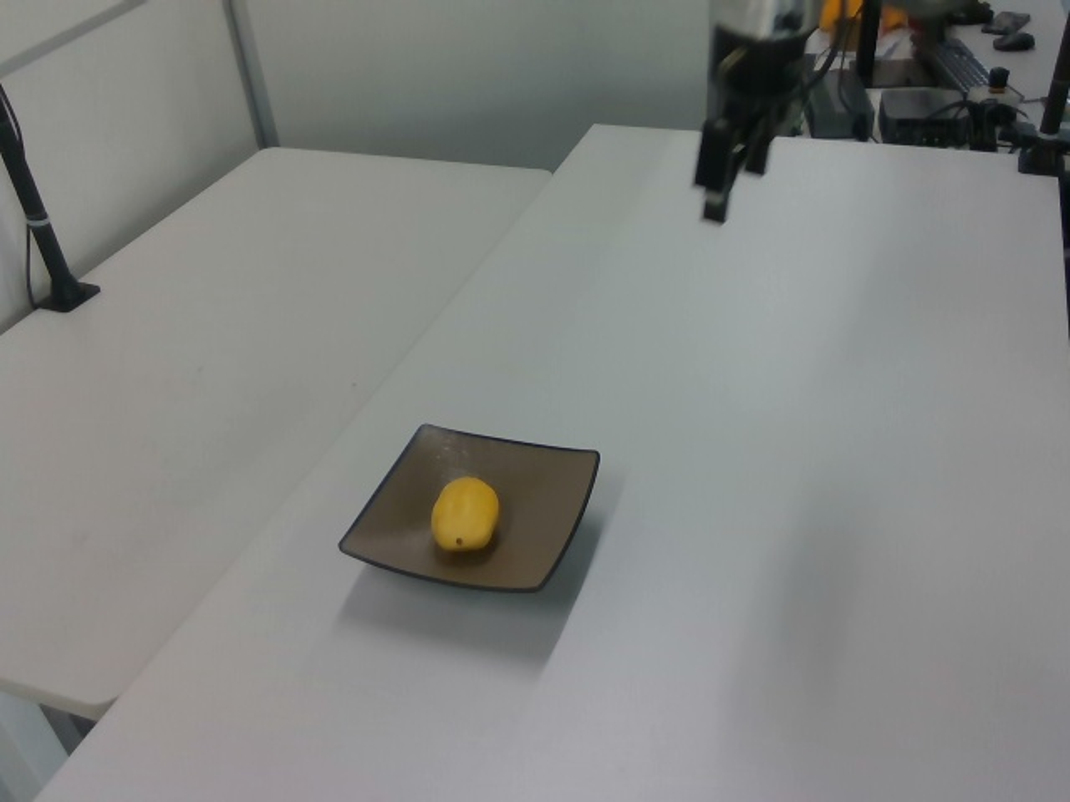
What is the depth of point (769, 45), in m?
0.801
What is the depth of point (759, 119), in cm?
85.3
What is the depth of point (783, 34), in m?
0.780
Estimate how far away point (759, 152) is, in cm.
94.4
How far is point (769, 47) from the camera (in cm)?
79.9
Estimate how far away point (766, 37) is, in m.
0.794
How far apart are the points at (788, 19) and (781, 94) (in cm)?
6.9
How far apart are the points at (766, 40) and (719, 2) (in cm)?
5.2
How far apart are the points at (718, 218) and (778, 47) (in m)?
0.154
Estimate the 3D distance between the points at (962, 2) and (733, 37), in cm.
18.2
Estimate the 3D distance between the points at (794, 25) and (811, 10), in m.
0.023
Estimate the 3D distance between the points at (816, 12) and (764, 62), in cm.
5.2
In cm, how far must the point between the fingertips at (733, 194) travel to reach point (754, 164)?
4.5
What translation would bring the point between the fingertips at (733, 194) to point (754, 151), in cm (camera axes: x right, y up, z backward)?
2.2, 4.2, -1.1
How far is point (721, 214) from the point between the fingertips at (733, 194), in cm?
5.1
